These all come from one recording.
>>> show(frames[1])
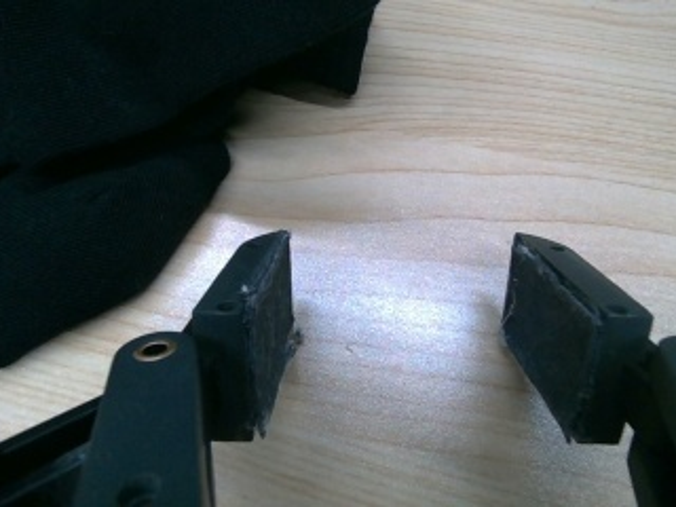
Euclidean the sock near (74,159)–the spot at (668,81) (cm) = 17.8
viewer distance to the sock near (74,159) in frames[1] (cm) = 11.7
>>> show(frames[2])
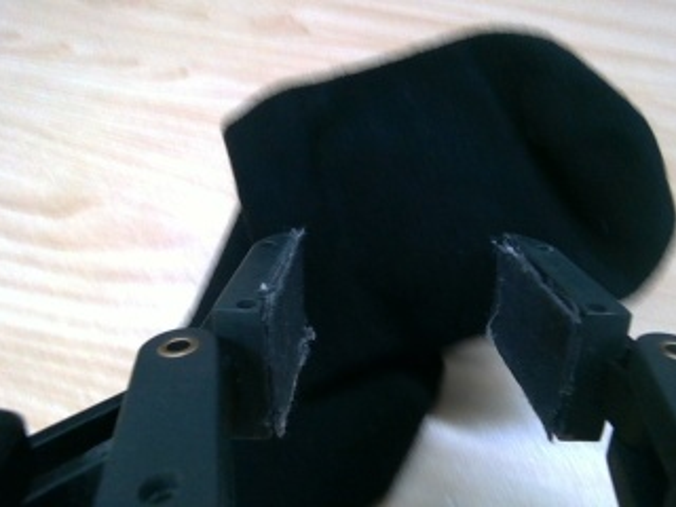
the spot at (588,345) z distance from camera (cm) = 6.7
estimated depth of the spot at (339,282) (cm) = 12.6
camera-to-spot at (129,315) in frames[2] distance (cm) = 16.6
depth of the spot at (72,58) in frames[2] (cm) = 27.0
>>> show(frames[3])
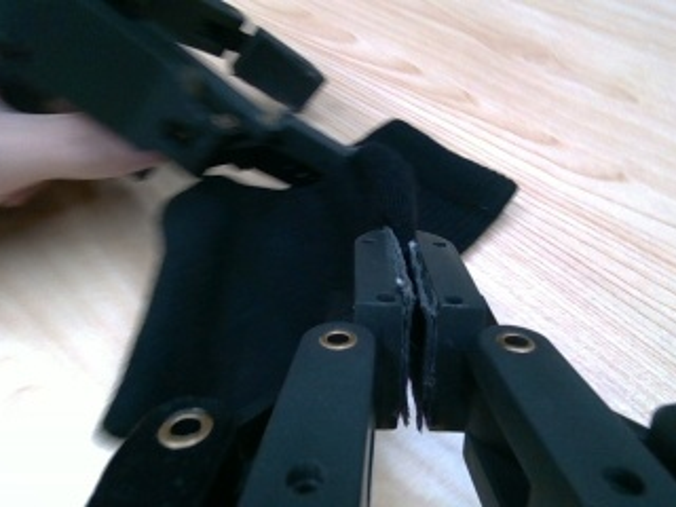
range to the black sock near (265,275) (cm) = 16.9
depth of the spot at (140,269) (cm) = 17.6
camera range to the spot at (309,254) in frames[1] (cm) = 11.6
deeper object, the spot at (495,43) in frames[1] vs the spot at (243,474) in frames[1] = spot at (495,43) in frames[1]
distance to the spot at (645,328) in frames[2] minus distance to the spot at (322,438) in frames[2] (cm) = 3.7
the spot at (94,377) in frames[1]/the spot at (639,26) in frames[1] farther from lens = spot at (639,26) in frames[1]
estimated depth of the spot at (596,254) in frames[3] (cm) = 16.9
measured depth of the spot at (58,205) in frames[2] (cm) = 20.0
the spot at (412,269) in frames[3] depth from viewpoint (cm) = 9.7
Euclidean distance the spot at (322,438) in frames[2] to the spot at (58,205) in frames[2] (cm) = 15.7
